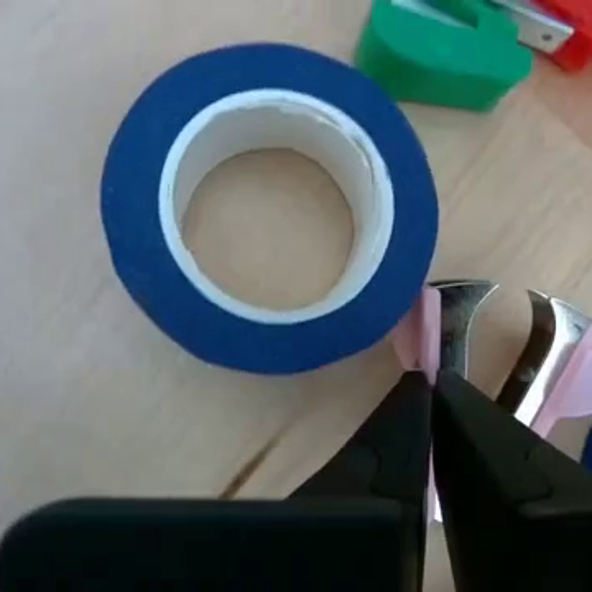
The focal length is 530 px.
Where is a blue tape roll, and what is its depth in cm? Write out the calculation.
Location: (282, 96)
Edges: (102, 208), (436, 208)
Size in the image = 436 − 102 = 334 px
Real size ≈ 6.3 cm
Depth = focal length × real size / size in the image = 530 × 6.3 / 334 = 10.0 cm
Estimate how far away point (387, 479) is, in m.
0.063
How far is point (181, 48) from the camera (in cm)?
12.0
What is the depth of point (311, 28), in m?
0.129
